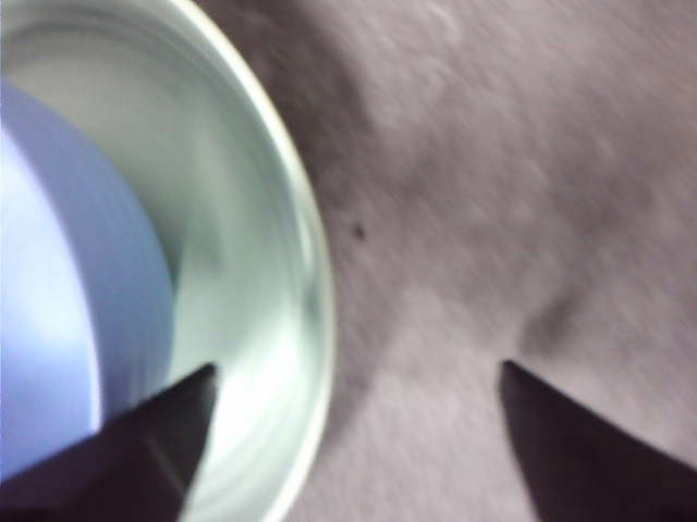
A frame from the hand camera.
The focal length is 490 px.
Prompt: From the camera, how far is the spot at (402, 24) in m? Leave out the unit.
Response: 0.125

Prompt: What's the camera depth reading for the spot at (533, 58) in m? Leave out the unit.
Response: 0.118

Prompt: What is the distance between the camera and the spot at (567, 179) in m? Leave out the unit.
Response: 0.120

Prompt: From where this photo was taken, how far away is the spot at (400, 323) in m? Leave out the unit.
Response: 0.138

